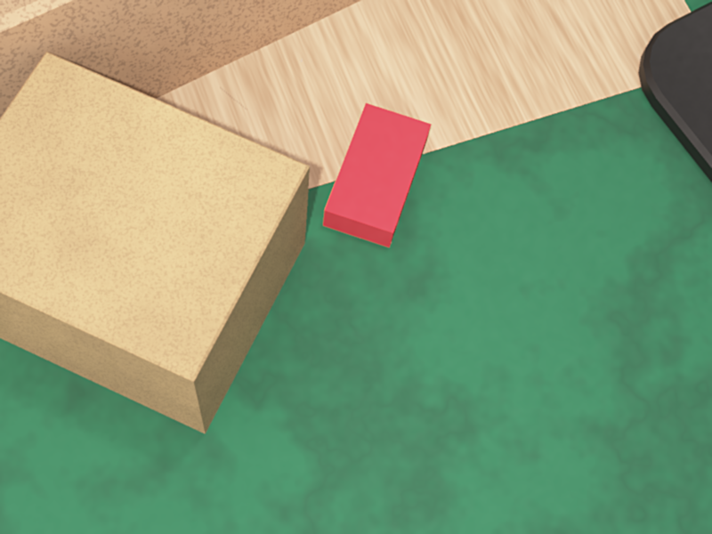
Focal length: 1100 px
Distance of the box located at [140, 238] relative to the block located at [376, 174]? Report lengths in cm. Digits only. 10.2
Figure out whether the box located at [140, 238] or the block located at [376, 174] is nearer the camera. box
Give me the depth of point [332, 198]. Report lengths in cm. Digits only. 39.4
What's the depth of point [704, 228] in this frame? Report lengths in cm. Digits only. 41.5
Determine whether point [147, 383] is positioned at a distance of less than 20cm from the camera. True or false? False.
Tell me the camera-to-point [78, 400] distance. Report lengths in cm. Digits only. 37.3
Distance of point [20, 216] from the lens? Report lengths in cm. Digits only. 33.1
